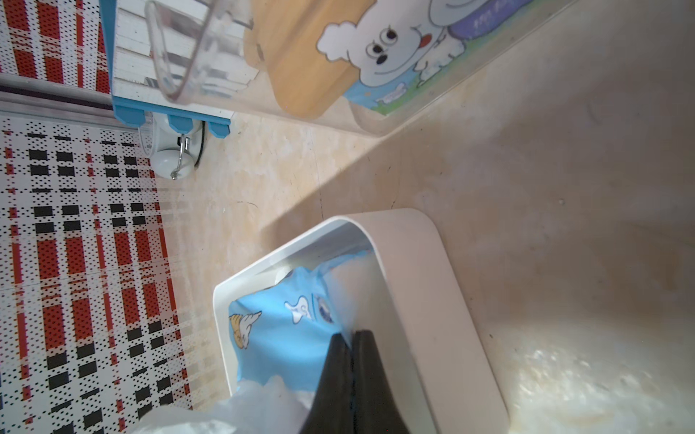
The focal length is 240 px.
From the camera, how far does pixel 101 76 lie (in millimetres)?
526

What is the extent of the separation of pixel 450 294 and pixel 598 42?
112mm

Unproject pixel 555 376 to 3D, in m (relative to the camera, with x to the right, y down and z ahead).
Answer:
(0.091, 0.067, 0.107)

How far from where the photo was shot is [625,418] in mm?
94

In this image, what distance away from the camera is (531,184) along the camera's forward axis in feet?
0.36

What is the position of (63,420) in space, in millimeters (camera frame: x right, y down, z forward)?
(-499, 336, 423)

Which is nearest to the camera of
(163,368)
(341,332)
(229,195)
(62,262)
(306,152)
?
(341,332)

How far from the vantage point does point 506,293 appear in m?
0.12

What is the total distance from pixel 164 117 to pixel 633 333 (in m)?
0.42

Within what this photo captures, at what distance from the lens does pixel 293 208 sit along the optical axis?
224 mm

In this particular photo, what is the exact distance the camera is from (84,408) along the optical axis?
17.43 inches

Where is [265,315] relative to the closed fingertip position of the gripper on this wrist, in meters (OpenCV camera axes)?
(-0.047, 0.002, 0.039)

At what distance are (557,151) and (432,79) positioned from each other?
6.6 centimetres

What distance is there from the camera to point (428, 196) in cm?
14.0

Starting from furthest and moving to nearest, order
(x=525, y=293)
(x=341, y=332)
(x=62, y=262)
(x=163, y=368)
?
(x=163, y=368) > (x=62, y=262) > (x=525, y=293) > (x=341, y=332)

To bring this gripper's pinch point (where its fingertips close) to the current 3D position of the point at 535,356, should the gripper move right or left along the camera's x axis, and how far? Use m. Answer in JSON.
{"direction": "right", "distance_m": 0.085}

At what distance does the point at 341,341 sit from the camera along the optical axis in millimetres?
91

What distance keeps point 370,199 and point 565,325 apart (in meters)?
0.11

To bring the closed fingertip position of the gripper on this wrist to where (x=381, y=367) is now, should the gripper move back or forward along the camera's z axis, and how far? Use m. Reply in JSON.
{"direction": "back", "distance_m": 0.018}

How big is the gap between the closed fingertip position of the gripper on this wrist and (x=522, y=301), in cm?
8.3

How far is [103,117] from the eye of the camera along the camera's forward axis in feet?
1.84

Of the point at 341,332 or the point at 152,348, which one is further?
the point at 152,348

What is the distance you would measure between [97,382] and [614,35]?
0.78 m

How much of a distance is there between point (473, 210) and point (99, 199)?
0.74m

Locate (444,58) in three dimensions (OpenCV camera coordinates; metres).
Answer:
(0.044, -0.068, 0.114)

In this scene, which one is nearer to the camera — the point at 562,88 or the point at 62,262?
the point at 562,88

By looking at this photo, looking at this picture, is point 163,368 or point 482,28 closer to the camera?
point 482,28
